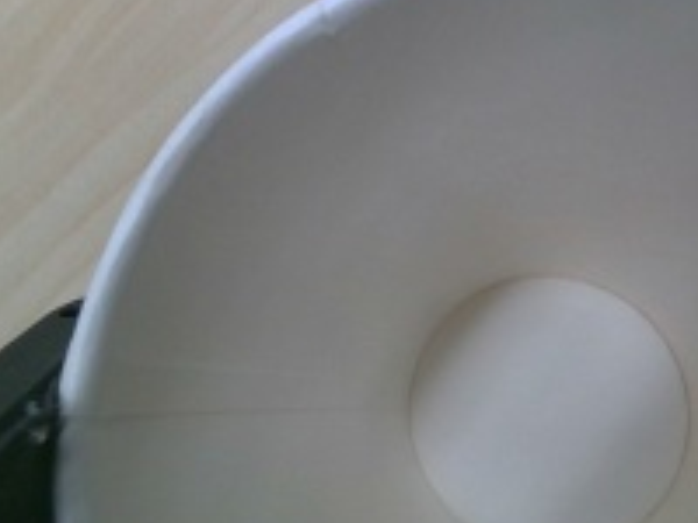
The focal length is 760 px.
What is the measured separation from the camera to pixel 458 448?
0.156m

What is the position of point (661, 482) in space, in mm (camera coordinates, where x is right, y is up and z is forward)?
(62, -44, 144)

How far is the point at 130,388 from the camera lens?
7.3cm

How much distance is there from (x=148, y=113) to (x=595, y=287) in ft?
0.385

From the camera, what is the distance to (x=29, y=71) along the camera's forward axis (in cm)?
20.3

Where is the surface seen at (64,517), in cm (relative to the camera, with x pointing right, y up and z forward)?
(-2.4, -2.2, 6.6)

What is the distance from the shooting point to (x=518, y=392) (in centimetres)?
15.5

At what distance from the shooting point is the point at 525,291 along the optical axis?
0.156 metres

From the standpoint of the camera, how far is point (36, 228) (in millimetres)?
195

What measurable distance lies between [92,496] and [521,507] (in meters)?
0.107

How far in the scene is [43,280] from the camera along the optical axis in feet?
0.629

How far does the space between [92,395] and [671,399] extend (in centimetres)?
11.3

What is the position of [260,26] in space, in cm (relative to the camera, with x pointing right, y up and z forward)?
(-2.2, 5.9, 19.2)

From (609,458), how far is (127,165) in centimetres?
13.2

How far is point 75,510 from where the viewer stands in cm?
6.6

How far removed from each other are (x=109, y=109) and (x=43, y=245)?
0.123 feet

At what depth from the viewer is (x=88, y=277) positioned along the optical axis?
0.190 m
